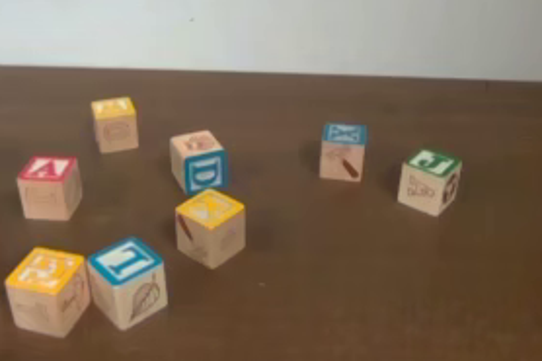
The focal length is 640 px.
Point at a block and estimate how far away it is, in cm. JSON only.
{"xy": [125, 266], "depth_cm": 33.2}
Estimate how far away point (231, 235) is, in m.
0.380
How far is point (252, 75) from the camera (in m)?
0.635
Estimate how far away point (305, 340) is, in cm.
33.1
